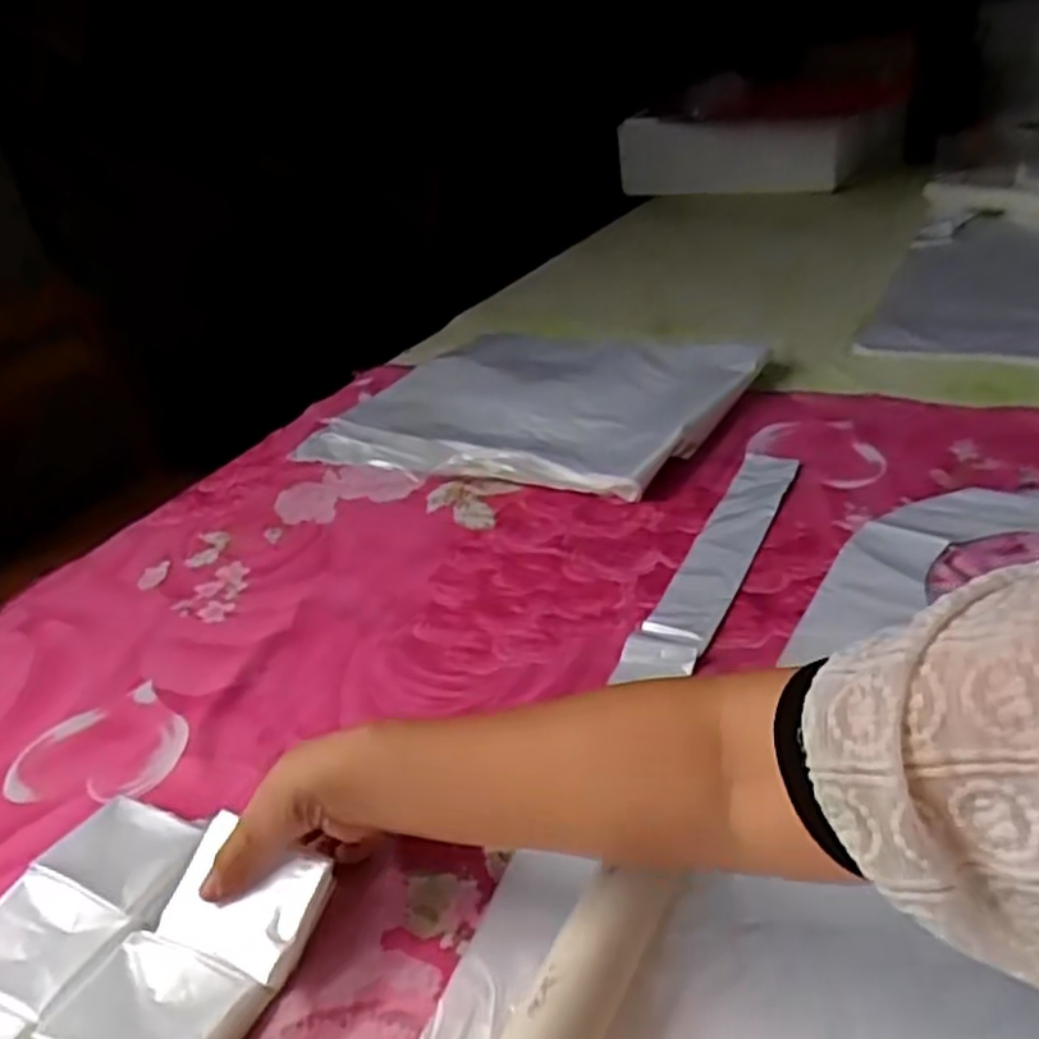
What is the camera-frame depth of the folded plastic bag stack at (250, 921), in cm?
45.8
